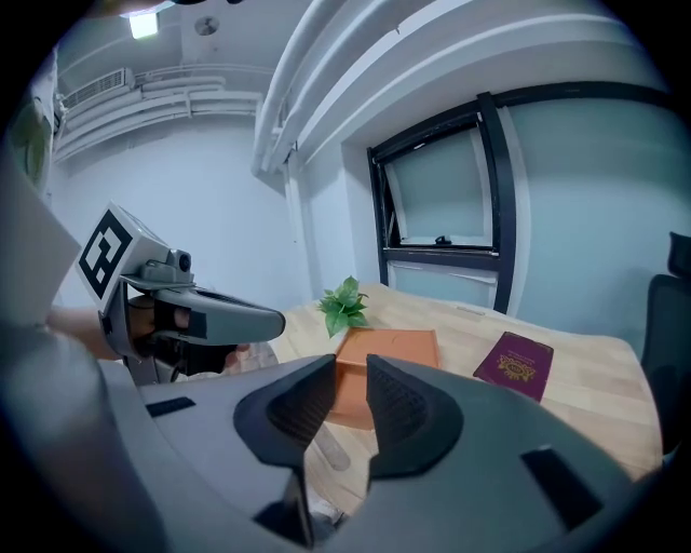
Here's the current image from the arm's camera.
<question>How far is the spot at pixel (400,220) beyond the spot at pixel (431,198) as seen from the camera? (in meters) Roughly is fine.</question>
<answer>0.3 m</answer>
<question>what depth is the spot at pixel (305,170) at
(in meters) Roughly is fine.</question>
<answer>1.6 m</answer>
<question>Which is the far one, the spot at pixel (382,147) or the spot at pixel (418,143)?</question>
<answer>the spot at pixel (382,147)</answer>
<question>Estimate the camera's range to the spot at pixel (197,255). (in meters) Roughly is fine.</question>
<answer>1.4 m</answer>
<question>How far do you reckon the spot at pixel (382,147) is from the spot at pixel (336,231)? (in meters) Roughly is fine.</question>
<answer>0.8 m</answer>
